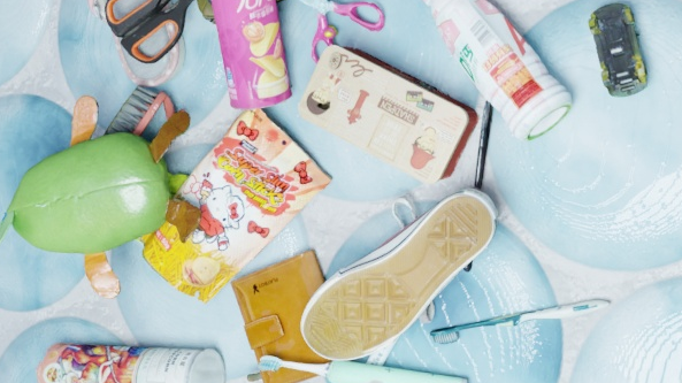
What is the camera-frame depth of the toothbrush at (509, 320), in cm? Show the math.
Edges: (432, 337), (610, 300)
True size across the view: about 18.2 cm
Size in pixels = sqrt((610 - 432)^2 + (337 - 300)^2) = 182 px
Focal length: about 1060 px
Distance from the camera = focal length * true size / size in pixels = 1060 * 18.2 / 182 = 106.0 cm
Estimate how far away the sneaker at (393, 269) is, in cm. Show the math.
Edges: (303, 340), (496, 209)
True size across the view: about 23.6 cm
Size in pixels = sqrt((496 - 303)^2 + (340 - 209)^2) = 233 px
Distance from the camera = focal length * true size / size in pixels = 1060 * 23.6 / 233 = 107.4 cm
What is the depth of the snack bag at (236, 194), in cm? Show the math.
Edges: (159, 275), (293, 141)
True size across the view: about 20.9 cm
Size in pixels = sqrt((293 - 159)^2 + (275 - 141)^2) = 190 px
Distance from the camera = focal length * true size / size in pixels = 1060 * 20.9 / 190 = 116.6 cm
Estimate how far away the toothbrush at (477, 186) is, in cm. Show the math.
Edges: (488, 103), (471, 269)
True size across the view: about 17.1 cm
Size in pixels = sqrt((488 - 471)^2 + (269 - 103)^2) = 167 px
Distance from the camera = focal length * true size / size in pixels = 1060 * 17.1 / 167 = 108.5 cm
